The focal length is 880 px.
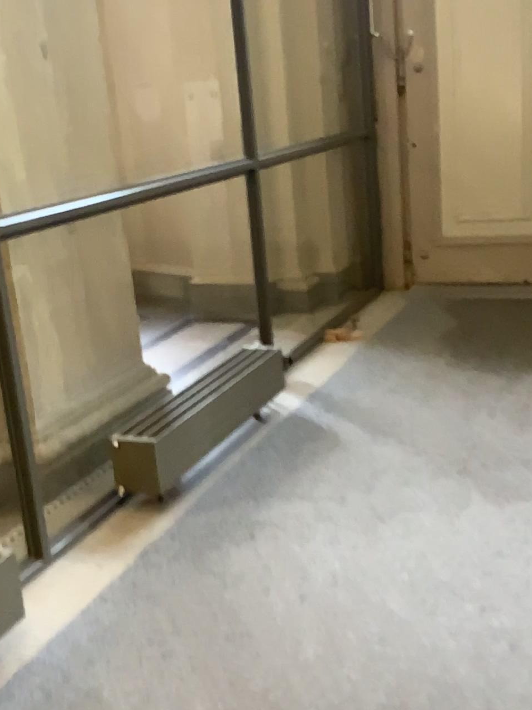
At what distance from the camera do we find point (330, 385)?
4531 millimetres

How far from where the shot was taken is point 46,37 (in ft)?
11.4

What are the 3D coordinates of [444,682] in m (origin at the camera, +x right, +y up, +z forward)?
(0.44, -0.81, 2.24)

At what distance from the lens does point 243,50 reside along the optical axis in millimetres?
4245

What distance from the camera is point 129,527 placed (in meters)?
3.16

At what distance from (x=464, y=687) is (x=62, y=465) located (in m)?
1.93

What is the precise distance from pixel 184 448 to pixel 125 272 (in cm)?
113

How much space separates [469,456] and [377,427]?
50 cm

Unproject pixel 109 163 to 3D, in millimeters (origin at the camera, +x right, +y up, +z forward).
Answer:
(-708, 864, 3933)

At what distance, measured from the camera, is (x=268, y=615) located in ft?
8.42

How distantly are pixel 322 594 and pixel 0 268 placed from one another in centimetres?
139

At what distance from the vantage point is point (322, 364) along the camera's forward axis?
487 centimetres

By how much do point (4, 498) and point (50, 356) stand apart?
0.59 metres

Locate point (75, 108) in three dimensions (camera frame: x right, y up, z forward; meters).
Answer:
(-0.81, 1.04, 3.68)

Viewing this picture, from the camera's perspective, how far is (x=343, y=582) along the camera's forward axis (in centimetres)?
271

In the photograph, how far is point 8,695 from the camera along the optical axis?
231cm

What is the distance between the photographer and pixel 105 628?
8.42 ft
